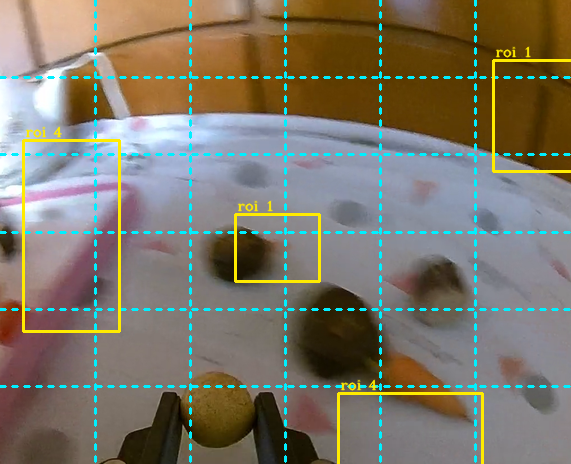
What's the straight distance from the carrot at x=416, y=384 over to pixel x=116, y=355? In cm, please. Roughly 16.1cm.
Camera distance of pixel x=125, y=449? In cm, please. Its depth is about 6.9cm.
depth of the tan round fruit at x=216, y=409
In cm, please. 9.4cm from the camera.
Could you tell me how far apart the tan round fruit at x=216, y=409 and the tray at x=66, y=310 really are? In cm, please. roughly 14.2cm
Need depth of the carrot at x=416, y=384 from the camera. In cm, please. Estimated at 15.0cm.
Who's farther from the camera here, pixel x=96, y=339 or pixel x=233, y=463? pixel x=96, y=339
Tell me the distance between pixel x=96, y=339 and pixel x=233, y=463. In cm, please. Around 11.1cm.
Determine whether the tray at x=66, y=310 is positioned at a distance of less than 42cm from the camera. Yep.
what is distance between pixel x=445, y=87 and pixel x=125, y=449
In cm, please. That's roughly 47.3cm.
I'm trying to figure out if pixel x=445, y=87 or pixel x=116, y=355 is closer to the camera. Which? Pixel x=116, y=355 is closer.
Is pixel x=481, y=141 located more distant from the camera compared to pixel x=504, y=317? Yep.
